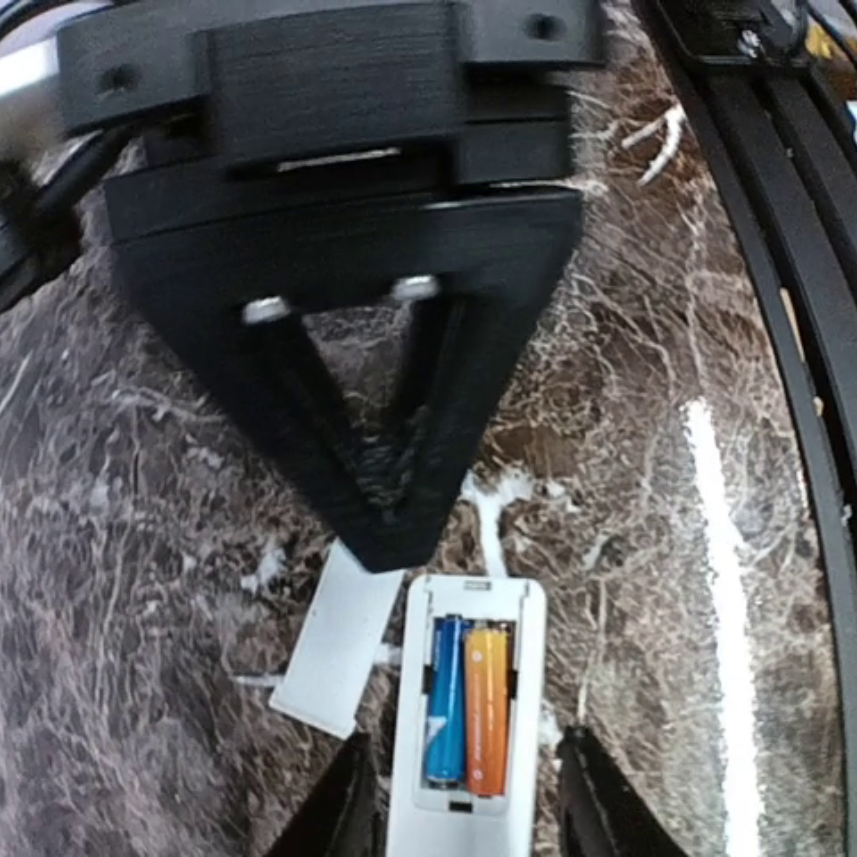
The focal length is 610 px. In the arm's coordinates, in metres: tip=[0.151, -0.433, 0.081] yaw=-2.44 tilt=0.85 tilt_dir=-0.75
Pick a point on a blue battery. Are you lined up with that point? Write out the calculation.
Blue battery: pixel (445, 757)
Spot straight below the gripper: (497, 734)
Offset right in the picture: about -0.013 m
Offset up in the picture: about -0.006 m
Picture right, in the arm's axes = (cos(yaw), sin(yaw)) = (cos(-2.44), sin(-2.44)) = (-0.764, -0.645)
Picture up, in the arm's axes = (-sin(yaw), cos(yaw)) = (0.645, -0.764)
Move = offset right * picture right + offset up * picture up = -0.013 * (-0.764, -0.645) + (-0.006) * (0.645, -0.764) = (0.006, 0.013) m
New position = tip + move = (0.151, -0.433) + (0.006, 0.013) = (0.157, -0.420) m
Length of the move = sqrt(0.006^2 + 0.013^2) = 0.014 m
Lined up (within 0.02 m)? 0.014 < 0.02, so yes
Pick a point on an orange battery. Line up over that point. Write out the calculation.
Orange battery: pixel (484, 643)
Spot straight below the gripper: (497, 734)
Offset right in the picture: about -0.002 m
Offset up in the picture: about 0.023 m
Picture right, in the arm's axes = (cos(yaw), sin(yaw)) = (cos(-2.44), sin(-2.44)) = (-0.764, -0.645)
Picture up, in the arm's axes = (-sin(yaw), cos(yaw)) = (0.645, -0.764)
Move = offset right * picture right + offset up * picture up = -0.002 * (-0.764, -0.645) + 0.023 * (0.645, -0.764) = (0.016, -0.016) m
New position = tip + move = (0.151, -0.433) + (0.016, -0.016) = (0.167, -0.449) m
Length of the move = sqrt(0.016^2 + (-0.016)^2) = 0.023 m
Already lined up (within 0.02 m)? 0.023 >= 0.02, so no
